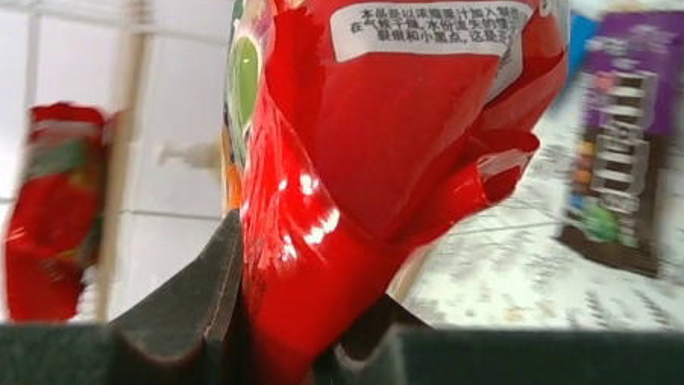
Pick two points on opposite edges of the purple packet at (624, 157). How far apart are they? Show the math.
True size ≈ 13.5 cm
Edges: (604, 263), (652, 11)
Apparent size = √((652 − 604)² + (263 − 11)²) = 257 px
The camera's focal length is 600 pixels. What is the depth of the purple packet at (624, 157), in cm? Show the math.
Distance = focal length × true size / apparent size = 600 × 13.5 / 257 = 31.5 cm
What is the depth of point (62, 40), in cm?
87.1
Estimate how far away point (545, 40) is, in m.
0.09
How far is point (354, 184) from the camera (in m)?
0.07
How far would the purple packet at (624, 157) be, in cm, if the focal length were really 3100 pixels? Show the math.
Distance = focal length × true size / apparent size = 3100 × 13.5 / 257 = 162.8 cm
